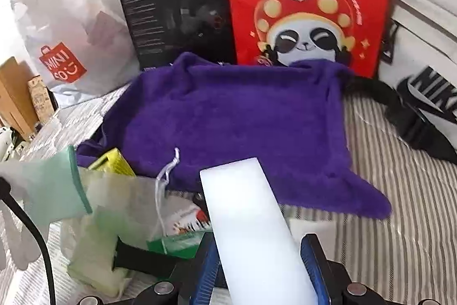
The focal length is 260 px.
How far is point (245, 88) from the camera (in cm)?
38.0
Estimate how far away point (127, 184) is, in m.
0.231
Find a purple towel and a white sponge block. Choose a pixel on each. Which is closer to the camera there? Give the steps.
Purple towel: at (221, 114), depth ≈ 34.7 cm
White sponge block: at (274, 298), depth ≈ 8.0 cm
Comparison: 8.0 < 34.7
Closer: white sponge block
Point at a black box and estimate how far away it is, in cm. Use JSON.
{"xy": [175, 2], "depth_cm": 33.2}
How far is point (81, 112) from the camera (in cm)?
41.3
